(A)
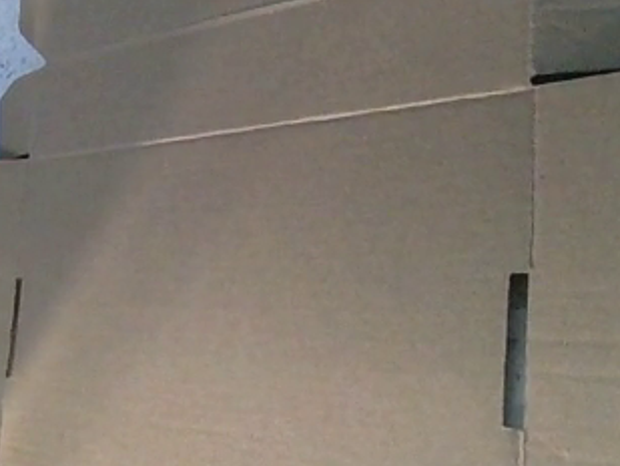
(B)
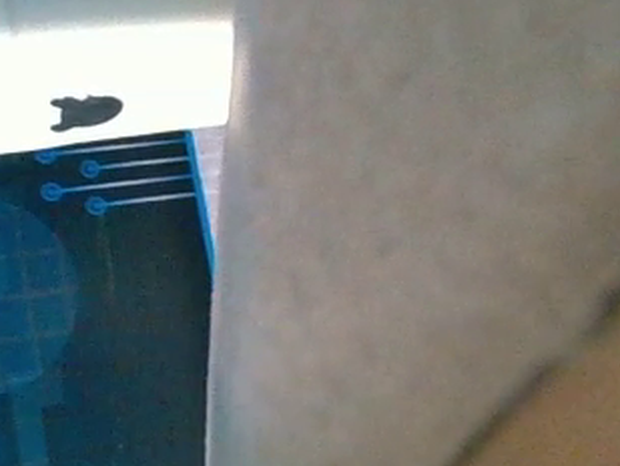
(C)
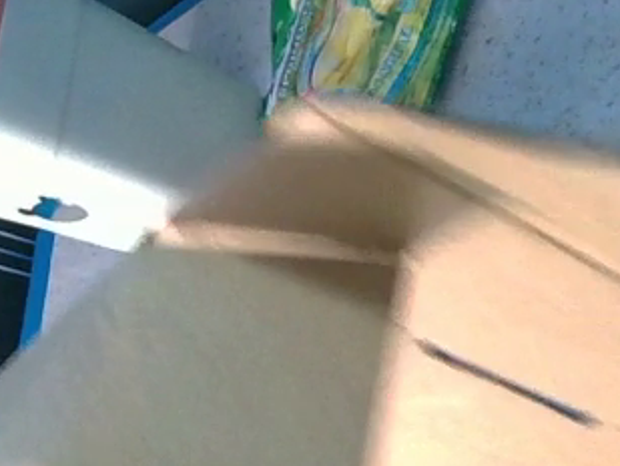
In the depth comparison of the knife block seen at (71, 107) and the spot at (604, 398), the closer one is the spot at (604, 398).
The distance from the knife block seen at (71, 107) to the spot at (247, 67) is 0.185 metres.
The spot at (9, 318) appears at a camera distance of 0.787 metres.
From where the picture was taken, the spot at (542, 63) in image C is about 0.407 metres away.
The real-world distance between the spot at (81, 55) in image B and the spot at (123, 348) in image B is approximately 0.384 metres.
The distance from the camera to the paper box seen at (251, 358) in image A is 0.251 metres.
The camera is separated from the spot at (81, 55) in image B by 0.369 metres.
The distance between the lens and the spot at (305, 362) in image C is 0.104 metres.
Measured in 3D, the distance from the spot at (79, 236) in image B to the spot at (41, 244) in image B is 0.036 metres.
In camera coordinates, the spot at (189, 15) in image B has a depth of 0.381 metres.
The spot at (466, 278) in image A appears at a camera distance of 0.223 metres.
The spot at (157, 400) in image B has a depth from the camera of 0.695 metres.
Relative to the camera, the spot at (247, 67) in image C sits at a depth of 0.604 metres.
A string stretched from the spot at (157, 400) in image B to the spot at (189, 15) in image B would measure 0.413 metres.
